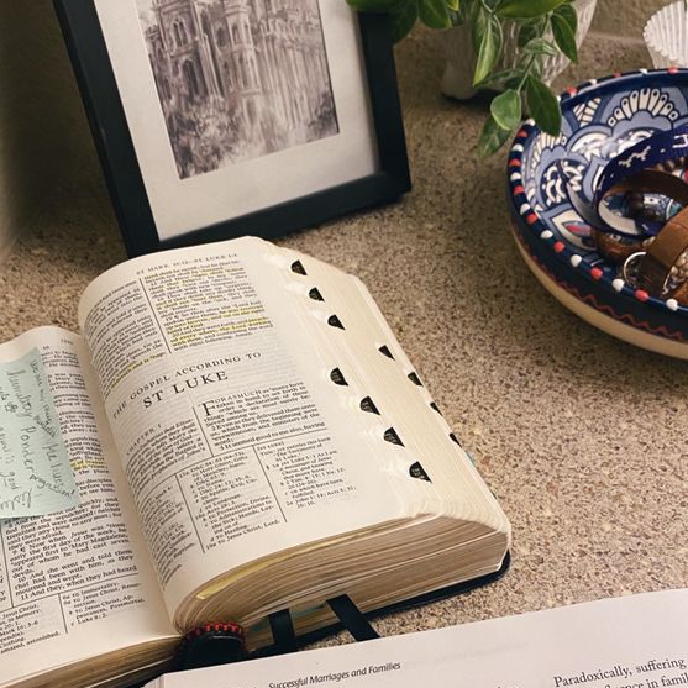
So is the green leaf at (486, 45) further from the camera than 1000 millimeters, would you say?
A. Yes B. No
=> B. No
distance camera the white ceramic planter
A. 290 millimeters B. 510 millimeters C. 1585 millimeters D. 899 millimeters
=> D. 899 millimeters
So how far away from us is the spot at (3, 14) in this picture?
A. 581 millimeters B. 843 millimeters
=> B. 843 millimeters
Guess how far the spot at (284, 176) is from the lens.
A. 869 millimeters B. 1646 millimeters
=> A. 869 millimeters
